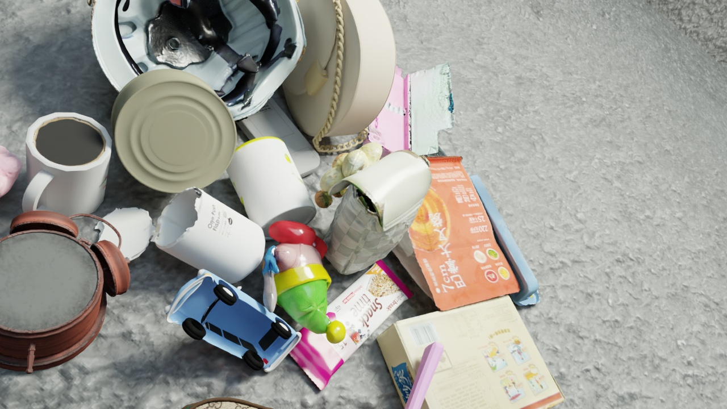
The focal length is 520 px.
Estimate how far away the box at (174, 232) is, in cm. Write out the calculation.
Edges: (105, 215), (264, 253)
Real size ≈ 18.0 cm
Size in pixels = √((264 - 105)² + (253 - 215)²) = 163 px
Distance from the camera = focal length · real size / size in pixels = 520 · 18.0 / 163 = 57.4 cm
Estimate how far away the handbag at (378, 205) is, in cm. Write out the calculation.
Edges: (326, 243), (431, 173)
Real size ≈ 15.7 cm
Size in pixels = √((431 - 326)² + (243 - 173)²) = 126 px
Distance from the camera = focal length · real size / size in pixels = 520 · 15.7 / 126 = 64.8 cm
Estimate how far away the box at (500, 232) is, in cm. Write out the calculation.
Edges: (477, 175), (522, 306)
Real size ≈ 21.7 cm
Size in pixels = √((522 - 477)² + (306 - 175)²) = 139 px
Distance from the camera = focal length · real size / size in pixels = 520 · 21.7 / 139 = 81.2 cm
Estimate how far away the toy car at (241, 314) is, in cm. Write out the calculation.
Edges: (180, 288), (285, 357)
Real size ≈ 12.7 cm
Size in pixels = √((285 - 180)² + (357 - 288)²) = 126 px
Distance from the camera = focal length · real size / size in pixels = 520 · 12.7 / 126 = 52.4 cm
